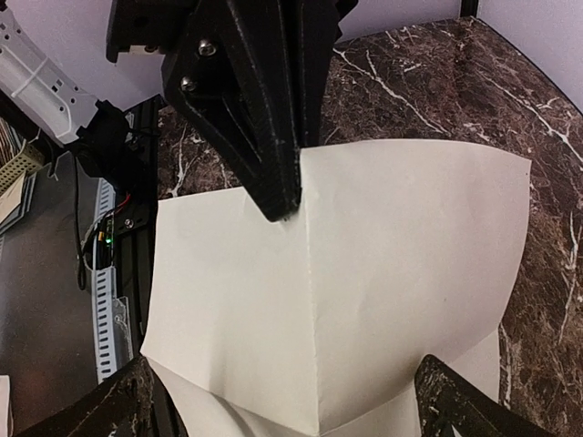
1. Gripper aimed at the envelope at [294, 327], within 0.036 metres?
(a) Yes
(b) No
a
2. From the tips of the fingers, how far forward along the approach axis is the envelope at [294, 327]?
0.7 centimetres
